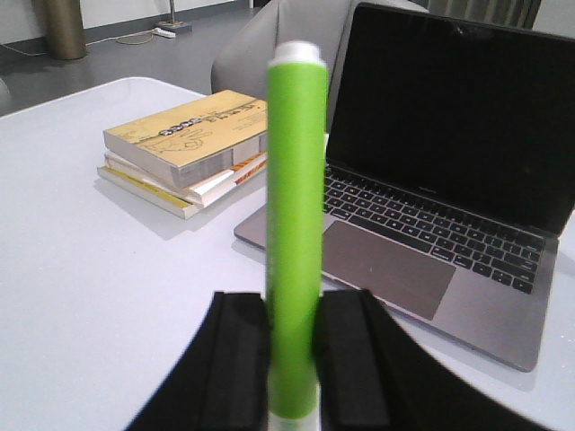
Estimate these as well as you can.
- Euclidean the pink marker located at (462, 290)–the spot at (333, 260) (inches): not in this picture
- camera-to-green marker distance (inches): 4
